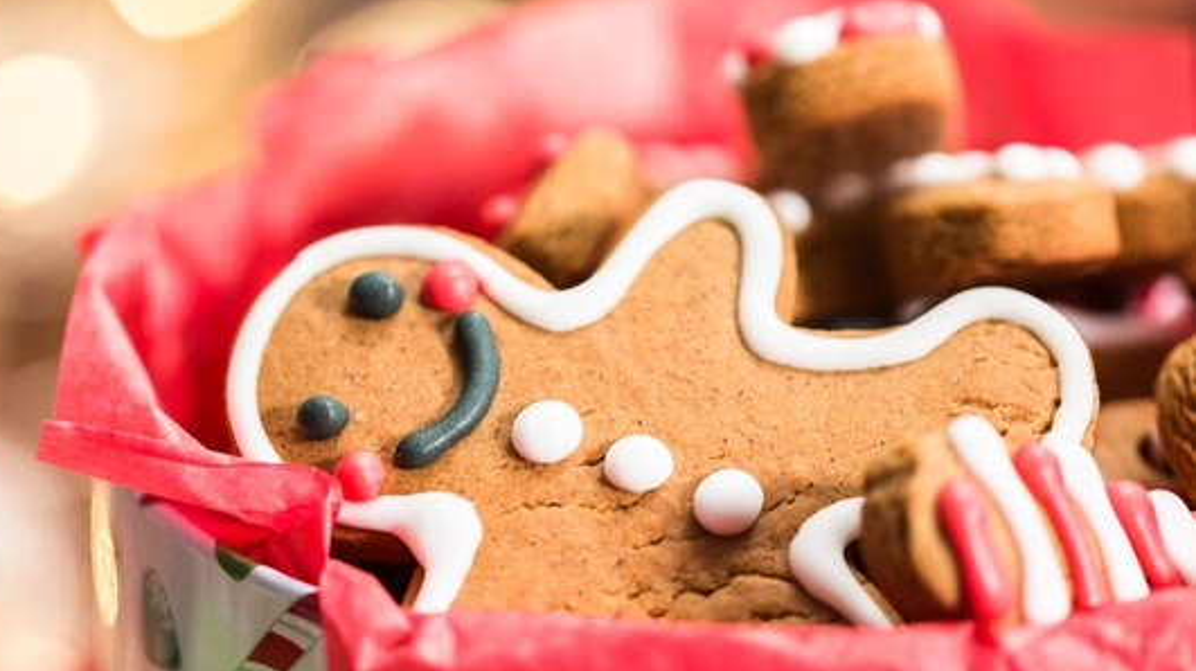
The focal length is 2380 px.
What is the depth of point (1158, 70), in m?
0.363
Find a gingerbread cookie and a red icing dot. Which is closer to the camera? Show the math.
Gingerbread cookie: at (627, 410), depth ≈ 26.4 cm
Red icing dot: at (881, 19), depth ≈ 30.3 cm
Depths: 26.4 < 30.3
Answer: gingerbread cookie
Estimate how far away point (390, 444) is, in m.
0.265
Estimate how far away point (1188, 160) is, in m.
0.303
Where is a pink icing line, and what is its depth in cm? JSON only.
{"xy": [1061, 521], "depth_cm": 23.1}
